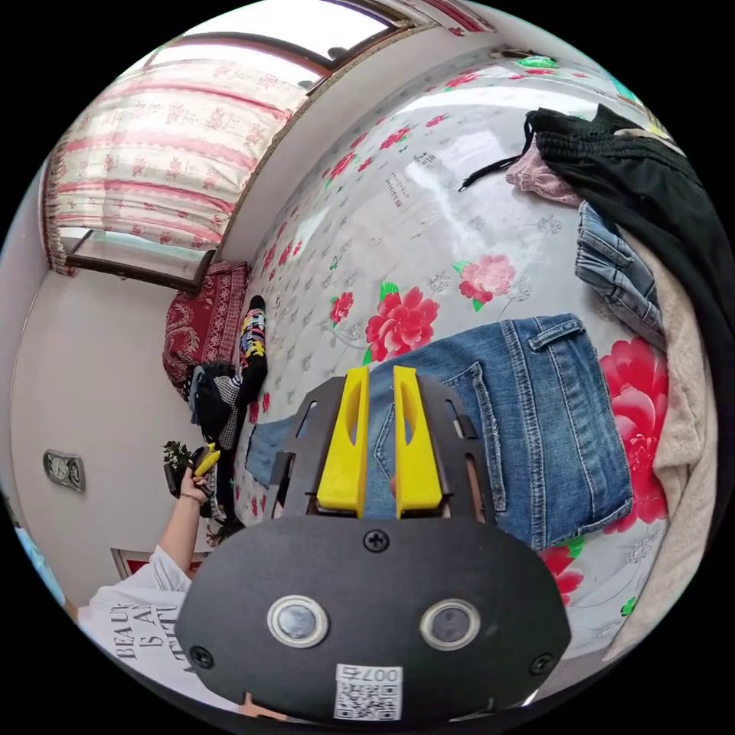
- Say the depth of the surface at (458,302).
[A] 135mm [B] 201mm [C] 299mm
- C
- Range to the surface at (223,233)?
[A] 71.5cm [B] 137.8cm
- B
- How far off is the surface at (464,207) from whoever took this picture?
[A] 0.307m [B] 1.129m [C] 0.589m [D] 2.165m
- A
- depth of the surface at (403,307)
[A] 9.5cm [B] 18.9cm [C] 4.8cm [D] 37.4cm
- D
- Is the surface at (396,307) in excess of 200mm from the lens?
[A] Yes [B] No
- A
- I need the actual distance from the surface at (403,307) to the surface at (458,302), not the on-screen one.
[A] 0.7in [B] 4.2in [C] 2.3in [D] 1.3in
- B
